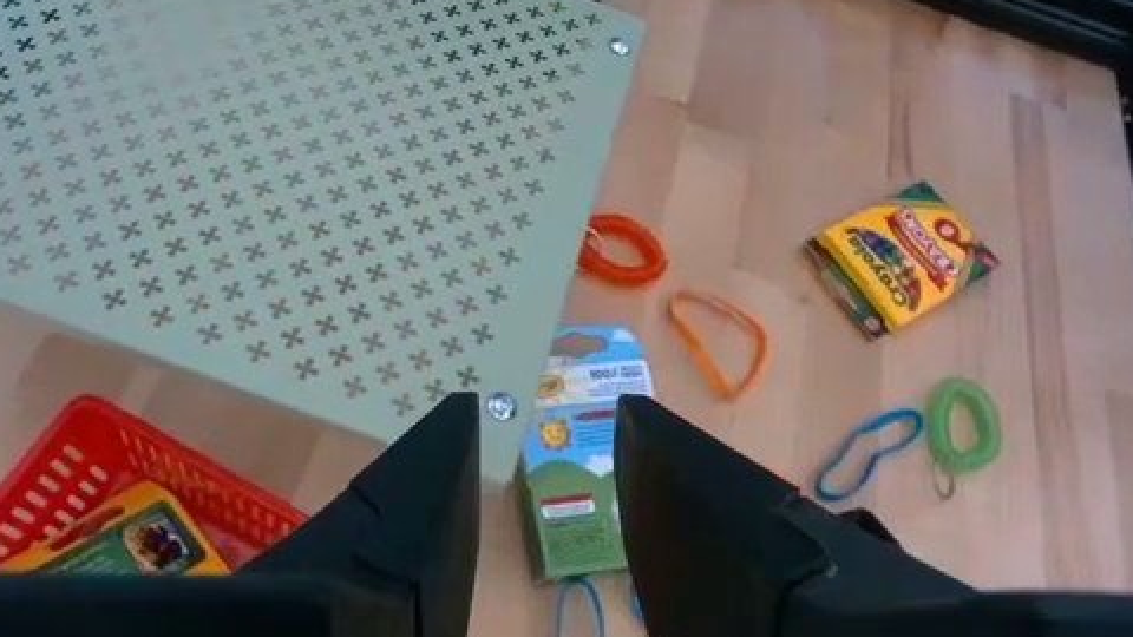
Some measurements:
Comparing how far the red basket and the yellow box seen at column 900, row 253 are from the camera, the nearer is the red basket.
A gripper closing on the yellow box seen at column 900, row 253 needs an opening of about seven centimetres.
The 3D distance between the yellow box seen at column 900, row 253 and the red basket seen at column 97, row 451 comes to forty-five centimetres.
